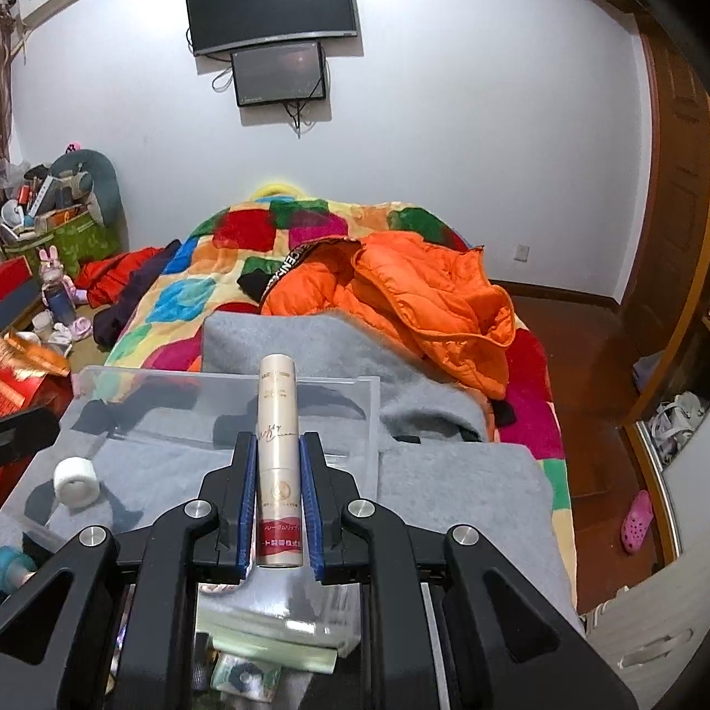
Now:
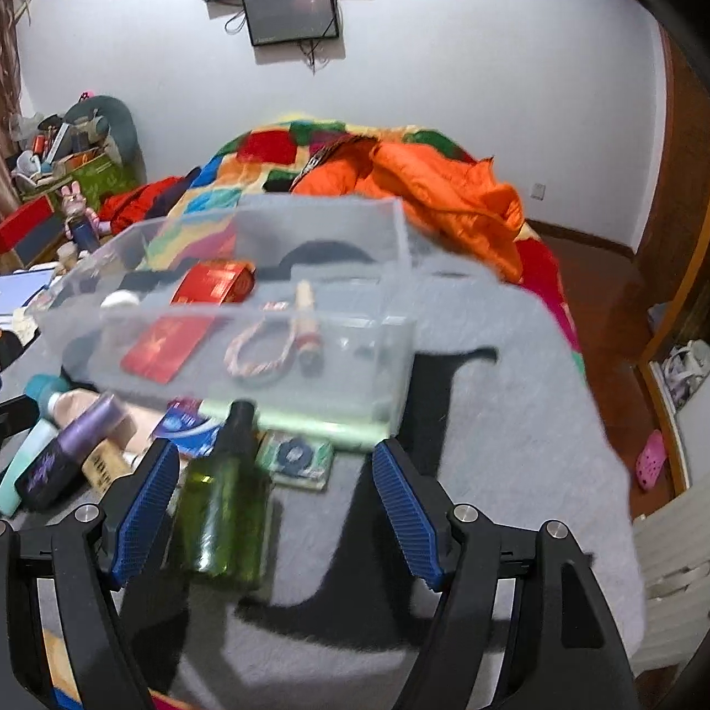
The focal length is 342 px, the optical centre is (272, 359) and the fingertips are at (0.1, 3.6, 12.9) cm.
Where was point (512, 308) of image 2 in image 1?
[493, 475]
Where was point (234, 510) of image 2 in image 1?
out of view
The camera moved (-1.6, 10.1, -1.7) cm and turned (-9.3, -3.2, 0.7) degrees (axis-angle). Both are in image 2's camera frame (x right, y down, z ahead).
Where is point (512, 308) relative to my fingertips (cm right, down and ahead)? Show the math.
Same point in image 1: (493, 475)
Lens distortion: too large to triangulate
Estimated depth: about 23.6 cm
Right of the camera: about 20.4 cm
Down from the camera: about -4.4 cm
From the fingertips = (right, down, depth) - fingertips = (20.4, -4.4, 23.6) - (0.1, 3.6, 12.9) = (20.3, -8.0, 10.7) cm
Is that point where the fingertips would close? no
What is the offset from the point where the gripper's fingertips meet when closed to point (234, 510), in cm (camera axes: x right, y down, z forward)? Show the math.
Same point in image 1: out of view, so can't triangulate
Estimated depth: about 12.3 cm
Right of the camera: about -1.5 cm
Down from the camera: about 5.9 cm
From the fingertips = (right, down, depth) - fingertips = (-1.5, 5.9, 12.3) - (0.1, 3.6, 12.9) = (-1.6, 2.3, -0.6) cm
Is that point where the fingertips would close? no
